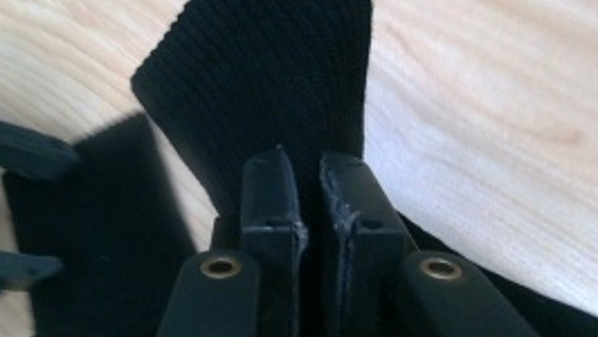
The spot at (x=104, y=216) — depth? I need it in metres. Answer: Depth: 0.206 m.
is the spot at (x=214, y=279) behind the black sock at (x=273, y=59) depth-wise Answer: nope
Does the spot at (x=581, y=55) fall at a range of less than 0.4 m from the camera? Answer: yep
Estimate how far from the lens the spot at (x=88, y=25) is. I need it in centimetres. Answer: 26.0 cm, roughly.
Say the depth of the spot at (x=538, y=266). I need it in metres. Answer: Around 0.193 m.
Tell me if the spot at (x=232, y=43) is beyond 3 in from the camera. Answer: yep
